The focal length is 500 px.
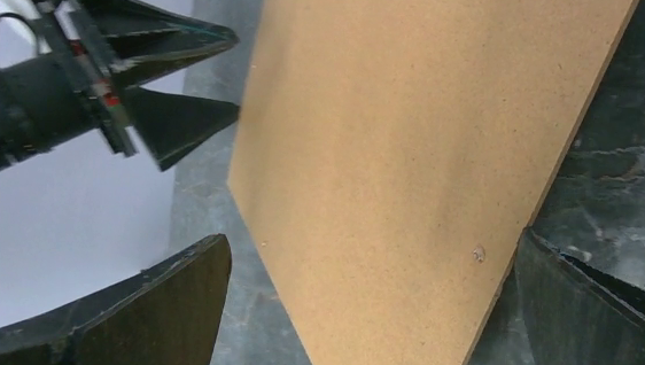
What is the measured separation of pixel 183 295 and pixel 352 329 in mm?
146

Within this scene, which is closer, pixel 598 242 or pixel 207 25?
pixel 598 242

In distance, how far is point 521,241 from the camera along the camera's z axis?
0.442ft

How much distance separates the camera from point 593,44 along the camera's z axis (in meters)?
0.139

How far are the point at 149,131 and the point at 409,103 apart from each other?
24.8 centimetres

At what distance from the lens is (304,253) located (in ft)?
0.982

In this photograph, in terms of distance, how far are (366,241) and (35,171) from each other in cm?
46.1

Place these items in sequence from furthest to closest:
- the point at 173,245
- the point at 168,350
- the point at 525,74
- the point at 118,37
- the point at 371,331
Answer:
the point at 173,245, the point at 118,37, the point at 371,331, the point at 525,74, the point at 168,350

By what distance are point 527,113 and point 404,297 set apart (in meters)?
0.095

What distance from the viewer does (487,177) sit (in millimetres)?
174

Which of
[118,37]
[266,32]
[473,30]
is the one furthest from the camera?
[266,32]

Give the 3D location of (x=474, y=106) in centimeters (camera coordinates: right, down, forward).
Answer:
(5.8, -2.9, 18.3)

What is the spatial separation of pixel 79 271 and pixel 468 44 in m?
0.584

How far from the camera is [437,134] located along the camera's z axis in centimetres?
20.1

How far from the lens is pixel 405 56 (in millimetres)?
225

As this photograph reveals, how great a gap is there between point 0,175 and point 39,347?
0.561 m

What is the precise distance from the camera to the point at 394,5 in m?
0.236

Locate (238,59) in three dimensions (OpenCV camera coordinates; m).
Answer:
(-0.070, -0.104, 0.430)

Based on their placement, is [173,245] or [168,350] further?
[173,245]

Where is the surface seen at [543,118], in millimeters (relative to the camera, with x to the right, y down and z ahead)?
(71, -21, 154)

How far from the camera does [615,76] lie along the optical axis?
16.8 centimetres

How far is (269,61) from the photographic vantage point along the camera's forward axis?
0.365 m

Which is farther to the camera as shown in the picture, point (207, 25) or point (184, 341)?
point (207, 25)
